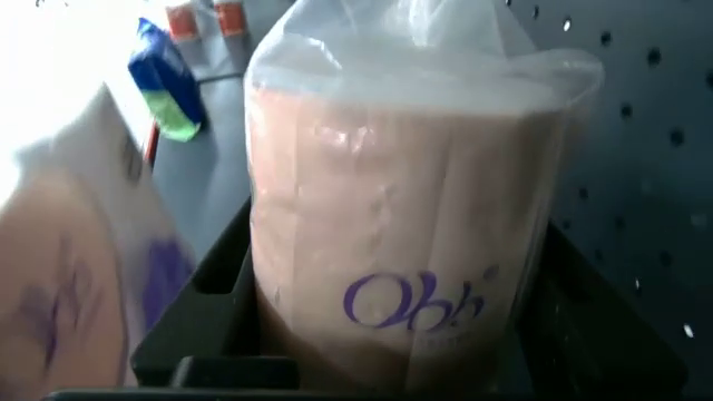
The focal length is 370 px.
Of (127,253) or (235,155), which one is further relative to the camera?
(235,155)

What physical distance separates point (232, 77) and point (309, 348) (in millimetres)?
560

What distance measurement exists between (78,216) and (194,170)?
0.984 ft

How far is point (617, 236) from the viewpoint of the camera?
0.19 meters

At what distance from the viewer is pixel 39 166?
110mm

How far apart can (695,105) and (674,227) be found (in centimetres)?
5.2

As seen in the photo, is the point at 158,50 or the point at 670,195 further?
the point at 158,50

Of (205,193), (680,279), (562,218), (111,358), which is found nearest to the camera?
(111,358)

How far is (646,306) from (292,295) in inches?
7.37

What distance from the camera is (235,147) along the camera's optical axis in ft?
1.42

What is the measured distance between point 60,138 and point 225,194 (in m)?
0.25

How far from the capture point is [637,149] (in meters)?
0.17

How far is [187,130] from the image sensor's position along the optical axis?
0.46 m

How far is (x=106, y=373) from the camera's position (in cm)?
11.8

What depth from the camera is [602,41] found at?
182mm

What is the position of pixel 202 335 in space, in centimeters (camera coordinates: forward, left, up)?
(7.2, 2.9, -2.6)

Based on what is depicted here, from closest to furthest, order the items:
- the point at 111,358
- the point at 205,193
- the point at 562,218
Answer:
1. the point at 111,358
2. the point at 562,218
3. the point at 205,193

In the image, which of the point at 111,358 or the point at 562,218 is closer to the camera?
the point at 111,358

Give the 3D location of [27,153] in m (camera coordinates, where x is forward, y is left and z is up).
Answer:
(0.110, 0.097, 0.015)

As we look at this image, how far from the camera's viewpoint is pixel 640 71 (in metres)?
0.16

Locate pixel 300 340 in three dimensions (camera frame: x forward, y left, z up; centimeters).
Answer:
(7.9, 1.1, -3.0)

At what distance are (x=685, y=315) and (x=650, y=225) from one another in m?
0.04

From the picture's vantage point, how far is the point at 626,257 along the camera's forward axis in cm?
18.3
